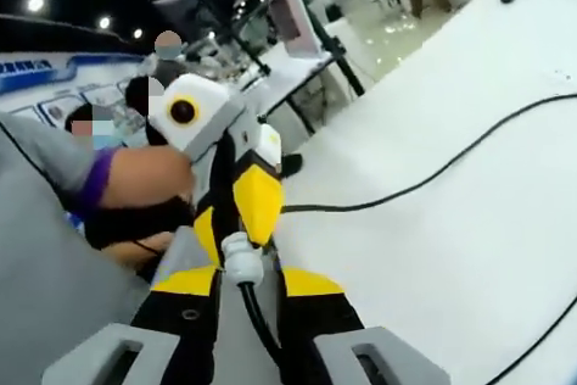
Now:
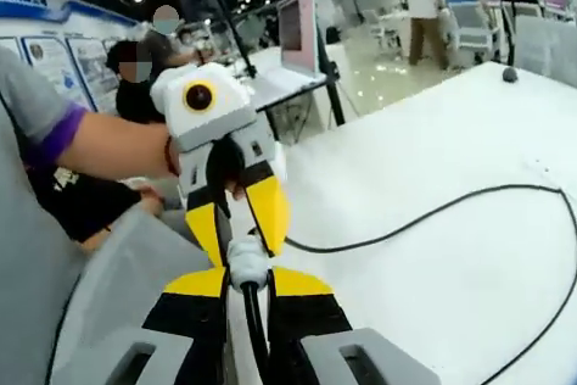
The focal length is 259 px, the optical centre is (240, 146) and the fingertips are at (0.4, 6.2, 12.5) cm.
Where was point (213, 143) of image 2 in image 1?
[216, 145]
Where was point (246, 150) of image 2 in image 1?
[237, 143]
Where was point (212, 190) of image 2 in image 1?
[213, 193]
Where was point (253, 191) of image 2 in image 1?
[238, 186]
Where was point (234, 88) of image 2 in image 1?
[212, 91]
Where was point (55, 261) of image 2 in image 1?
[112, 289]
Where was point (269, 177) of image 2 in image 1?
[250, 166]
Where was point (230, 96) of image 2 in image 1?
[210, 100]
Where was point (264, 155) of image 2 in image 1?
[249, 144]
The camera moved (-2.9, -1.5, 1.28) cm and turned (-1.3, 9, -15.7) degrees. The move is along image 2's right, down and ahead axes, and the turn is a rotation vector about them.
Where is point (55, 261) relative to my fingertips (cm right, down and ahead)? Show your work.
In image 1: (112, 289)
Lens distortion: too large to triangulate
Estimated depth ≈ 21.0 cm
Right of the camera ≈ -20.4 cm
Down from the camera ≈ 12.7 cm
From the fingertips = (right, down, depth) - fingertips = (-20.4, 12.7, 21.0) - (0.4, 6.2, 12.5) = (-20.8, 6.5, 8.5) cm
Would the fingertips close on that exact spot? no
